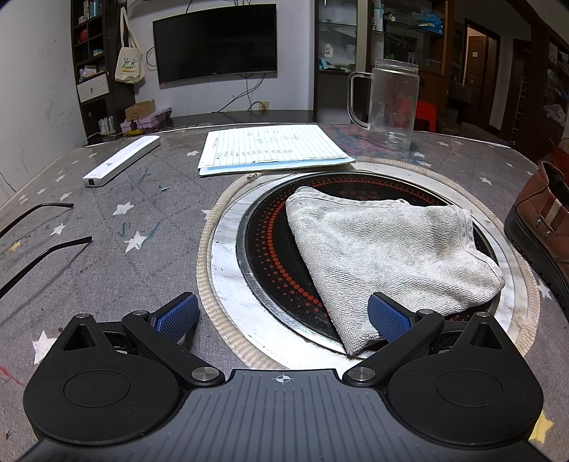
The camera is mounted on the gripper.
[request] Tell me how far into the scene the round black induction plate at (270, 256) sits, measured from the camera. [cm] Round it. Format: JSON
[reply] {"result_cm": 19}
[request] Tell me how far into the scene the grey folded towel at (388, 249) sits, measured from the camera. [cm] Round it. Format: JSON
[reply] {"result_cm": 18}
[request] Tell me how far into the scene the spot at pixel (304, 303) sits, measured from the camera. [cm] Round it. Format: JSON
[reply] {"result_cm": 16}
